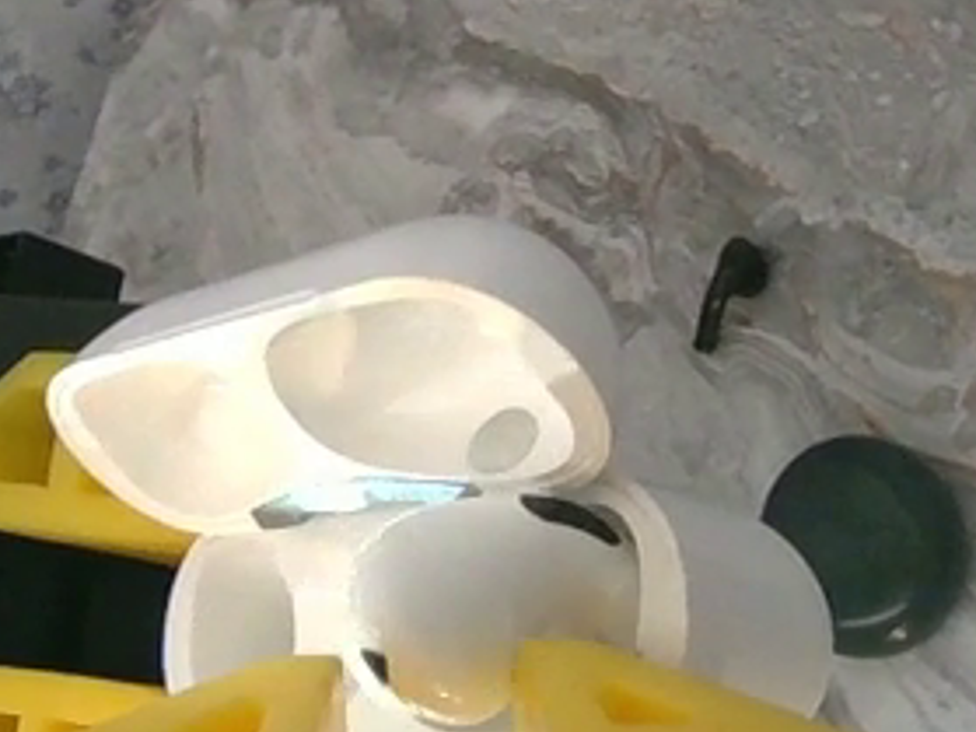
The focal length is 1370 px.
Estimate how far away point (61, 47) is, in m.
0.752
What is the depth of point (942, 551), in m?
0.295
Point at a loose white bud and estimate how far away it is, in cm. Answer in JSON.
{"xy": [467, 597], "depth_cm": 9.8}
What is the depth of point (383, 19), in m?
0.532
